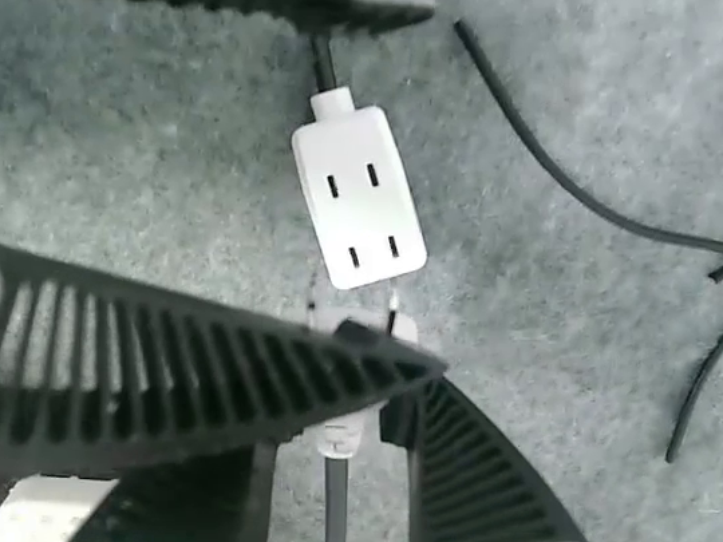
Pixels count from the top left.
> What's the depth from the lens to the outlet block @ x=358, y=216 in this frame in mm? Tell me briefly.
Close to 176 mm.
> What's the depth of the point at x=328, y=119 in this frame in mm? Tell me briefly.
Close to 170 mm.
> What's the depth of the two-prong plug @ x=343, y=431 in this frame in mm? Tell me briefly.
Close to 119 mm.
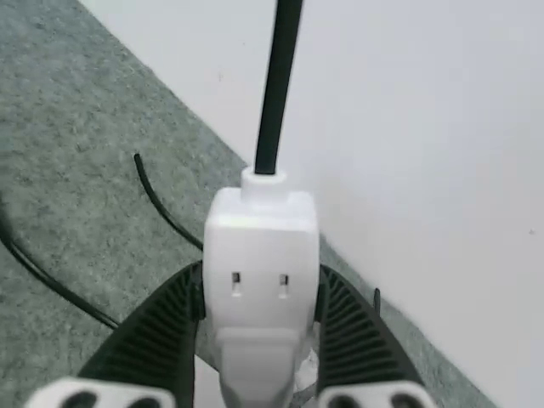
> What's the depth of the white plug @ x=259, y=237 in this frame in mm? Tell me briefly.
Close to 106 mm.
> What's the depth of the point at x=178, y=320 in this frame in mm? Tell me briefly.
Close to 93 mm.
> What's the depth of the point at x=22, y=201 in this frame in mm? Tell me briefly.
Close to 195 mm.
